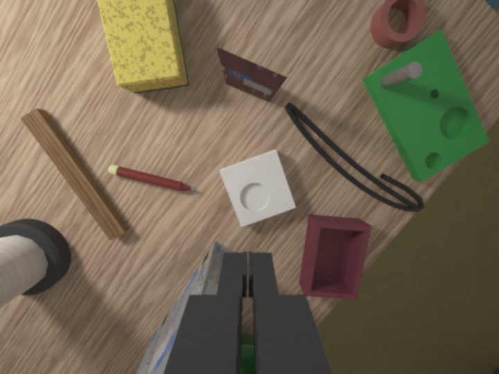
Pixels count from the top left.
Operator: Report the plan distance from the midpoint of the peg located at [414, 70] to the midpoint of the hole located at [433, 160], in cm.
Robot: 10.5cm
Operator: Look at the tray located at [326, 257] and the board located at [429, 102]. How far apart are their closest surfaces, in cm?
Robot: 7.8cm
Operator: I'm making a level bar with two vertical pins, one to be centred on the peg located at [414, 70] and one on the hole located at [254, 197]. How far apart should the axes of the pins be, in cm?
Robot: 18.7cm
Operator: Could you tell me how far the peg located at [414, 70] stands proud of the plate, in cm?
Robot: 4.3cm
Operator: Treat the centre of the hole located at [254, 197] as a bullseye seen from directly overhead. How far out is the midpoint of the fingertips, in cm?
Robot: 1.4cm
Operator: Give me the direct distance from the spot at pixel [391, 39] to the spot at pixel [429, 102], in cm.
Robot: 7.8cm
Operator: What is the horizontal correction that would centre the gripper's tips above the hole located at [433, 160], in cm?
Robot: 22.0cm
